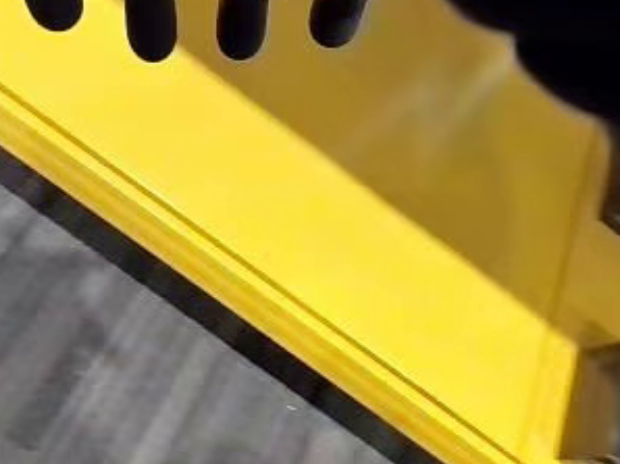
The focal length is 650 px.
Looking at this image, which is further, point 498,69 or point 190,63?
point 498,69

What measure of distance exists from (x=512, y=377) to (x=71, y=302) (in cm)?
38.1

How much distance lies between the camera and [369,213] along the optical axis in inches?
20.79

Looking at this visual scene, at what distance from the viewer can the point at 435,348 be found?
51.1cm

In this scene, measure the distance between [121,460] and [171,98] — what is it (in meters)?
0.326

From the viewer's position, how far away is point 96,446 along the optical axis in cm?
56.5

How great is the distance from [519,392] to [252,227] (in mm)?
235

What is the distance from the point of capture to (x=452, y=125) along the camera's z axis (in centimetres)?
60.9

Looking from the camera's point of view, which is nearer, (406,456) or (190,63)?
(190,63)

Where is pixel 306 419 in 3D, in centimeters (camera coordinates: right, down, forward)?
(-0.5, 18.8, 67.6)

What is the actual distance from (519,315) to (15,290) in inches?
17.10

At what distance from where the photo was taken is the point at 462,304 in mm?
537

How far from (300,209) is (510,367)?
198mm

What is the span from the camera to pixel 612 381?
553mm

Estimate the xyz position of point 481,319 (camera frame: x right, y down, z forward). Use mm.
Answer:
(129, 67, 540)

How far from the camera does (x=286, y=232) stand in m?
0.487

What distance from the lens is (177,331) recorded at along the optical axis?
25.13 inches

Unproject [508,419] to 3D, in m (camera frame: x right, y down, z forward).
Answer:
(0.140, 0.135, 0.519)

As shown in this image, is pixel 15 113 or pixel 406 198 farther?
pixel 406 198

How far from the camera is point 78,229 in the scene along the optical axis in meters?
0.619

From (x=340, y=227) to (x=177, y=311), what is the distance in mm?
221
